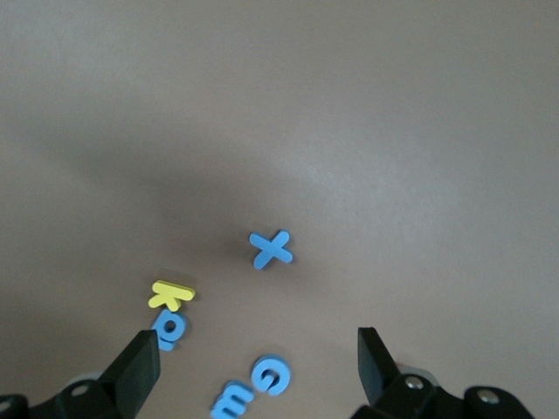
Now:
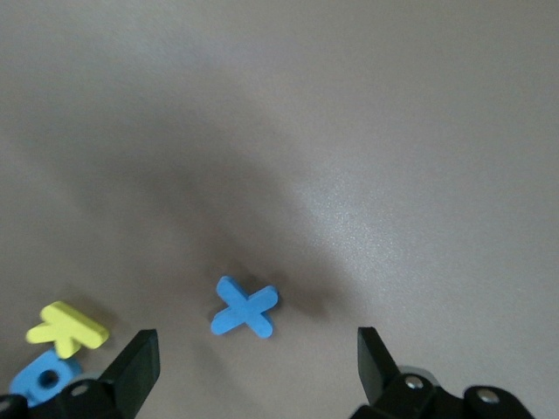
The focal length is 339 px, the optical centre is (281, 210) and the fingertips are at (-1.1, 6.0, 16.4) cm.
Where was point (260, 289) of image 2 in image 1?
[277, 234]
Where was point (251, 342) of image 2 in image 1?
[281, 268]
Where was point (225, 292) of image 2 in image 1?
[256, 242]
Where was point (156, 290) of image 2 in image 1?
[213, 254]
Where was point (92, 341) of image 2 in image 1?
[186, 296]
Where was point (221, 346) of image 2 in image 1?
[265, 277]
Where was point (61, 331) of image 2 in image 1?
[167, 295]
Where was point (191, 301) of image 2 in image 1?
[237, 255]
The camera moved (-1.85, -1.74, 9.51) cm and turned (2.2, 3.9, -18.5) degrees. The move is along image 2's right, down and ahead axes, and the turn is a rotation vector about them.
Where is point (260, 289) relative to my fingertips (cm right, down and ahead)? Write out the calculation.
In image 1: (277, 234)
Lens distortion: small
Corrected for the turn = (277, 234) rotated by (-2.2, -3.9, 18.5) degrees = (245, 241)
Shift in y = 241 - 289 = -48 px
Pixels from centre = 241 - 210 = 31 px
Depth = (focal length * move down - pixels from centre * move ahead) / shift = (339 * (-1.74) - 31 * 9.51) / (-48) = (-589.86 - 294.81) / (-48) = -884.67 / (-48) = 18.4 cm
Right of the camera = (x - centre x) * depth / focal length = (260 - 281) * 18.4 / 339 = -1.1 cm
Down from the camera = (y - centre y) * depth / focal length = (289 - 210) * 18.4 / 339 = 4.3 cm
Offset = (right, down, depth) - fingertips = (-1.1, 4.3, 18.4) - (-1.1, 6.0, 16.4) = (0.0, -1.7, 2.0) cm
Would closing now pinch that exact spot? no
